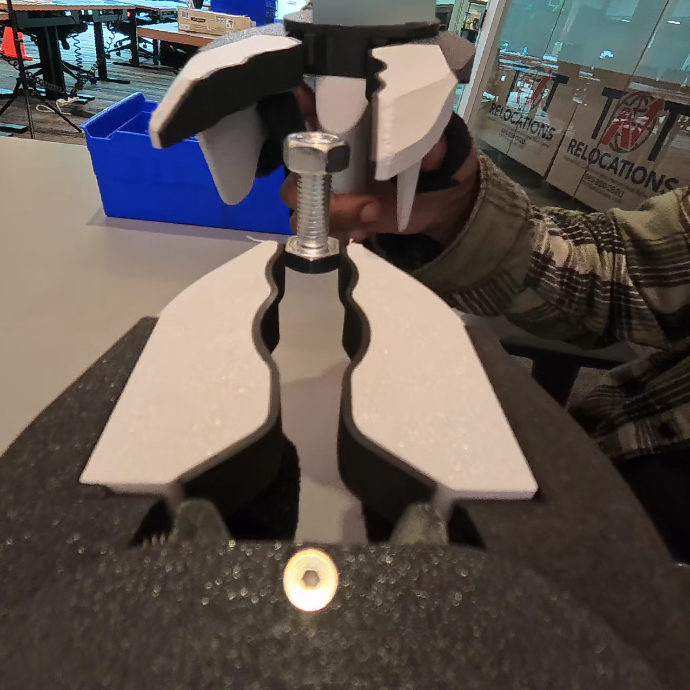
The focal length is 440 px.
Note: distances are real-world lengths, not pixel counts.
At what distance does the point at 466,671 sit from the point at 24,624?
0.045 metres

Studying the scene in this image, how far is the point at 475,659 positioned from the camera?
0.166 ft

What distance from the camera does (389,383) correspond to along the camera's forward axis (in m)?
0.082

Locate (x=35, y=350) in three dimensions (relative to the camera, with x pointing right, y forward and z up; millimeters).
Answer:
(-223, 300, 0)

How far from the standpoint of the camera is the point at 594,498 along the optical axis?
0.228 feet

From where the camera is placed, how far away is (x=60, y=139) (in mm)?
2618

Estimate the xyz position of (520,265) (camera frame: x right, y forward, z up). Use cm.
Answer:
(12.3, 31.4, 6.2)

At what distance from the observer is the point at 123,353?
83mm

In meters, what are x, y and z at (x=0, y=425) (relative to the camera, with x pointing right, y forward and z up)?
(-0.204, 0.253, -0.044)

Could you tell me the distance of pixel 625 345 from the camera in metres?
0.518

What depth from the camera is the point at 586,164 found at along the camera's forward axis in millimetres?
2781

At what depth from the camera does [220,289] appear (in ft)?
0.329

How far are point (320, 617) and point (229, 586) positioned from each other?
1.1 centimetres

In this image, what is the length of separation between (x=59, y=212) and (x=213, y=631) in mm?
540

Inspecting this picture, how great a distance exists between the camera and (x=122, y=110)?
48.0 centimetres
